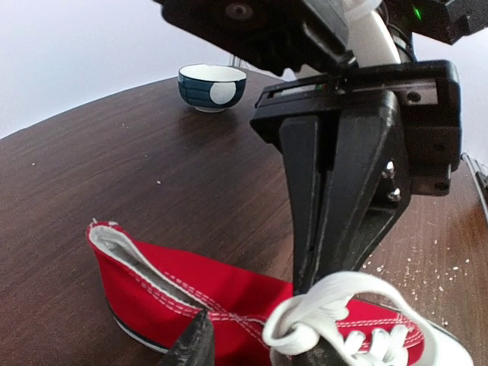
Q1. Where does the red shoe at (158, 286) lie, in mm, relative to the point between the gripper's closed fingertips? Use camera axes x right, y down, z forward.
A1. (-42, -10, 11)

